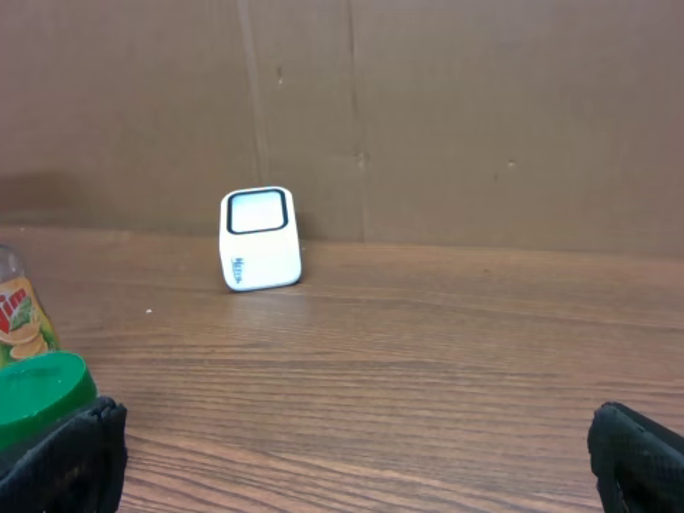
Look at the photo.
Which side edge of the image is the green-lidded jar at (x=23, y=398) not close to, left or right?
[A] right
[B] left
[A] right
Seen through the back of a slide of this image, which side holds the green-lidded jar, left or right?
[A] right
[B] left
[A] right
